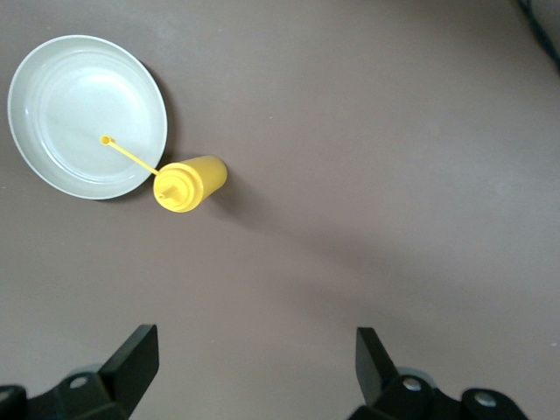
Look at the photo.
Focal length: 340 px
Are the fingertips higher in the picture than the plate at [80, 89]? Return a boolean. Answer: False
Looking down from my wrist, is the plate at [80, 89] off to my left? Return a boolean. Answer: True
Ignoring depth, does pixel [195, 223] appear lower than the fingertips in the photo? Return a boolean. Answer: False
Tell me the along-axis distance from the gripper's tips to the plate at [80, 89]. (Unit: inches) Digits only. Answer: 11.5
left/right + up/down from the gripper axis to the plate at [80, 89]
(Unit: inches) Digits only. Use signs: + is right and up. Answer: [-9.6, 7.2]
